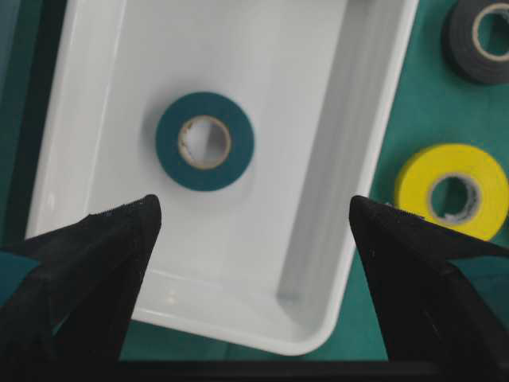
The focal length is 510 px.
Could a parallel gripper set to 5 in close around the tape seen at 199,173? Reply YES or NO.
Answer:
YES
